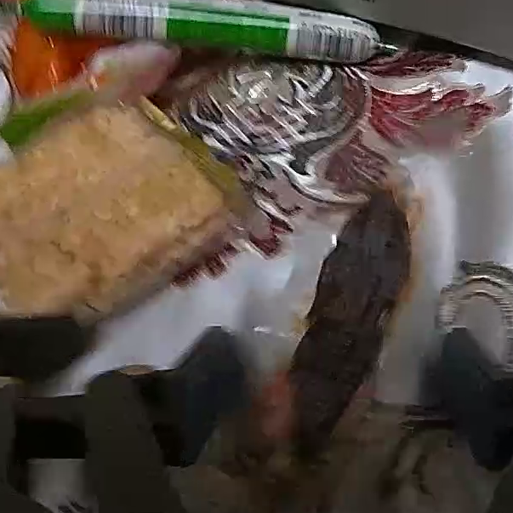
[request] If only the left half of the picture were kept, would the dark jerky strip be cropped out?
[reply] yes
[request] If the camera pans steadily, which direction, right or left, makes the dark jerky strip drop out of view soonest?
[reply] left
